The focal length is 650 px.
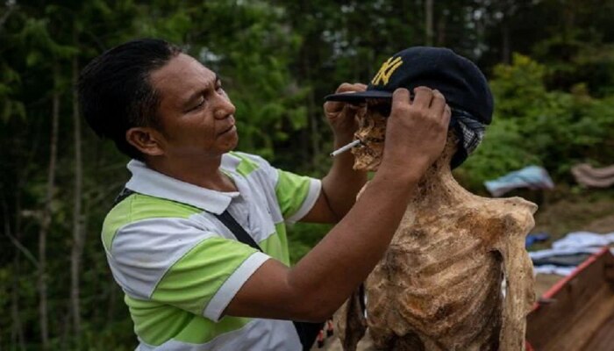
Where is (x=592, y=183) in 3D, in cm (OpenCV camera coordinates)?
(396, 12, 899)

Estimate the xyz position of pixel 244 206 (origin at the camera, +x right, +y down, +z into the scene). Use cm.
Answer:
(-17, 8, 177)

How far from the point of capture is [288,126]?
12.3 m

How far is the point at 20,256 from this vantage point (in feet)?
20.7

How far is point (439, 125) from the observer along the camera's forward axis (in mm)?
1335

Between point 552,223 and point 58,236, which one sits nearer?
point 58,236

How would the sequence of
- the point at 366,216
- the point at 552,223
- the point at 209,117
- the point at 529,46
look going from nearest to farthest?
the point at 366,216
the point at 209,117
the point at 552,223
the point at 529,46

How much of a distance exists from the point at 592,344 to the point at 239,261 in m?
1.75

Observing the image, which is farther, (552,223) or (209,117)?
(552,223)

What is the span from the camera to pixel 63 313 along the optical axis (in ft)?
21.6

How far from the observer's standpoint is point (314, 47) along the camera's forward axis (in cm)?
1352

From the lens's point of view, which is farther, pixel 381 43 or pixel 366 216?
pixel 381 43

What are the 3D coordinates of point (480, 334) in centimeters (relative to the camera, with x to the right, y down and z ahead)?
(43, 39, 161)

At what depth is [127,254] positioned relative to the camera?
1.46 metres

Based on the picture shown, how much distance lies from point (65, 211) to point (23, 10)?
1898mm

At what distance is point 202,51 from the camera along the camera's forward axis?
6262 millimetres

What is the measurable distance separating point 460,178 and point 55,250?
4.93 m

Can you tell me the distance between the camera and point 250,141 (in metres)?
6.38

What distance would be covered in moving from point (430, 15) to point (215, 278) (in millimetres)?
13674

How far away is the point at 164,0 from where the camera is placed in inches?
236

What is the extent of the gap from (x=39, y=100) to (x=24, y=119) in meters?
0.43

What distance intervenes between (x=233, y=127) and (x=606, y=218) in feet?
24.1

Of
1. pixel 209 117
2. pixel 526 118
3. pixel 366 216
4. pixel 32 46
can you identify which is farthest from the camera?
pixel 526 118
